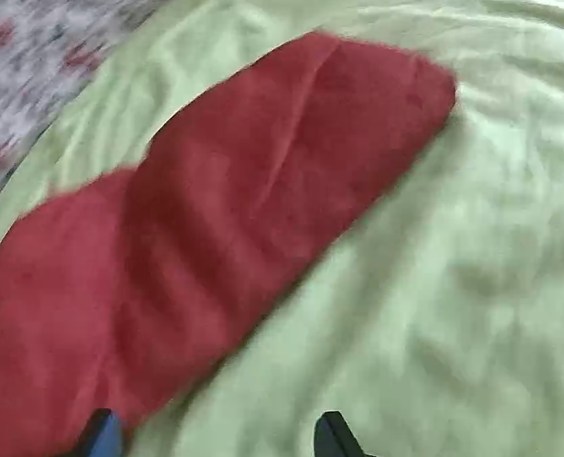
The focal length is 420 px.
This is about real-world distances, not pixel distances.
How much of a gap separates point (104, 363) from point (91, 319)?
2.1cm

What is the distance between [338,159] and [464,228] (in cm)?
5.8

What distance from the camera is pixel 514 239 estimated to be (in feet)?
0.469

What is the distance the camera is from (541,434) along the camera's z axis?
0.345 ft

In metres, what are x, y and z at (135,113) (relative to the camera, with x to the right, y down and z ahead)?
(-0.118, -0.100, 0.324)

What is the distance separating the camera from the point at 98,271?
180mm

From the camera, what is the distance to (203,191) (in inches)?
6.93

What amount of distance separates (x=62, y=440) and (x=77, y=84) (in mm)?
381

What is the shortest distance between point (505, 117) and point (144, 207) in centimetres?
17.8

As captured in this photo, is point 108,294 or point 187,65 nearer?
point 108,294

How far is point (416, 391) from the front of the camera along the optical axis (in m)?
0.132

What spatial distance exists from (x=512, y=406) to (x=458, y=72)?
16.7cm

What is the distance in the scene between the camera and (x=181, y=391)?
0.556ft

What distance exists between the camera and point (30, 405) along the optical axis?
0.132m

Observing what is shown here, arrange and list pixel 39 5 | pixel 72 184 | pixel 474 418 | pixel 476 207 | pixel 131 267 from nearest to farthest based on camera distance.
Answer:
pixel 474 418
pixel 476 207
pixel 131 267
pixel 72 184
pixel 39 5

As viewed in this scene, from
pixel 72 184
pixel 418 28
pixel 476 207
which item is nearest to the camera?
pixel 476 207

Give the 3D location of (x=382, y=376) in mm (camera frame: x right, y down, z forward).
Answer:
(38, 52, 140)

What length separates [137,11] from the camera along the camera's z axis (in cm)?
40.5

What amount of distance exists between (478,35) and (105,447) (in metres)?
0.270

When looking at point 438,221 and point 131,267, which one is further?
point 131,267

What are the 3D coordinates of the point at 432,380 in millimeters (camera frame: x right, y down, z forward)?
(54, 50, 132)

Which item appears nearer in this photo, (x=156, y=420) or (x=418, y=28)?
(x=156, y=420)

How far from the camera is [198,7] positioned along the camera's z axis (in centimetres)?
38.3
